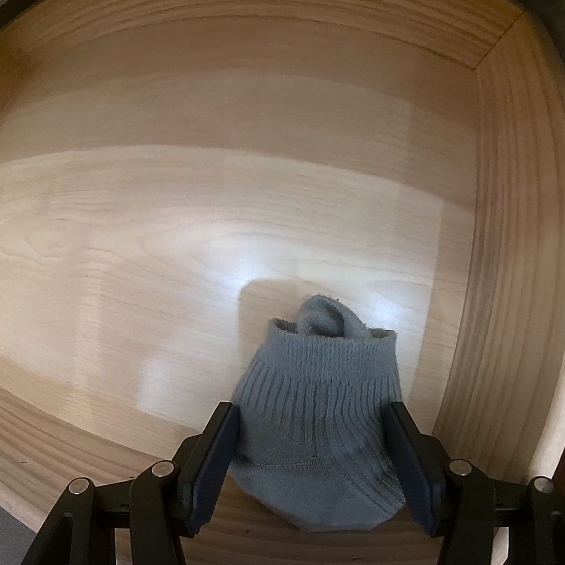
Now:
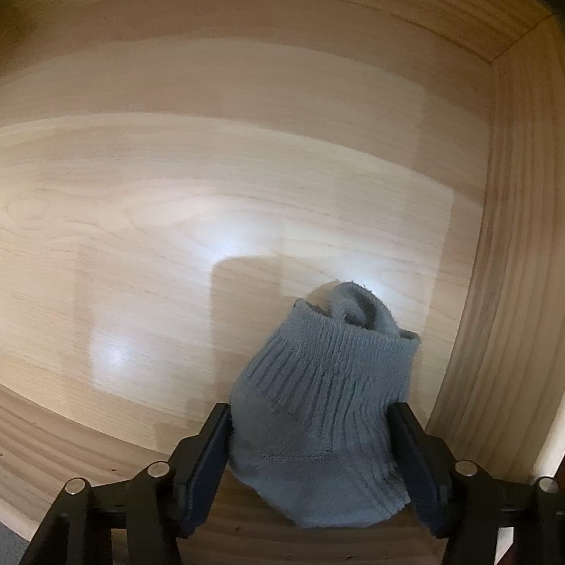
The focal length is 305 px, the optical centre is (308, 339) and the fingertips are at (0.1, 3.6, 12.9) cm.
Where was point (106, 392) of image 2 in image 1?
[127, 407]
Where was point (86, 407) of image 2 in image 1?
[109, 422]
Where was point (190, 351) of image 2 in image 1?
[202, 366]
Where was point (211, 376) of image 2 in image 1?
[222, 390]
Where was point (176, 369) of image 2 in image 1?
[190, 384]
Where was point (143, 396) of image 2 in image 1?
[160, 409]
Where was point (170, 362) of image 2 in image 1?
[184, 376]
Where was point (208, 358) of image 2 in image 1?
[219, 373]
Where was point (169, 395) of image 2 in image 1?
[184, 408]
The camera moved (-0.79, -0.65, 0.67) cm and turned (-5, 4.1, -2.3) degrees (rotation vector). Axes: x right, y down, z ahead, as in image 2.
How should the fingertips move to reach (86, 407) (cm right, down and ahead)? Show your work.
Match in image 1: (109, 422)
Lens distortion: too large to triangulate
Depth by eye ≈ 14.4 cm
Right of the camera ≈ -13.3 cm
Down from the camera ≈ 4.1 cm
From the fingertips = (right, down, depth) - fingertips = (-13.3, 4.1, 14.4) - (0.1, 3.6, 12.9) = (-13.4, 0.5, 1.5) cm
Is that point where the fingertips would close? no
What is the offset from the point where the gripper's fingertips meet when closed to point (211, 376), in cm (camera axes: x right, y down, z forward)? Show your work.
Match in image 1: (222, 390)
Lens distortion: small
With the camera's turn undone = (222, 390) rotated by (5, -4.1, 2.3) degrees = (197, 360)
Disparity in y = 360 - 376 = -16 px
Pixels from centre = 360 - 339 = 21 px
Depth = (focal length × move down - pixels from centre × move ahead) / disparity = (305 × (-0.65) - 21 × 0.67) / (-16) = (-198.25 - 14.07) / (-16) = -212.32 / (-16) = 13.3 cm
Right of the camera = (x - centre x) × depth / focal length = (211 - 308) × 13.3 / 305 = -4.2 cm
Down from the camera = (y - centre y) × depth / focal length = (376 - 339) × 13.3 / 305 = 1.6 cm
From the fingertips = (right, down, depth) - fingertips = (-4.2, 1.6, 13.3) - (0.1, 3.6, 12.9) = (-4.3, -2.0, 0.4) cm
Is that point where the fingertips would close? no
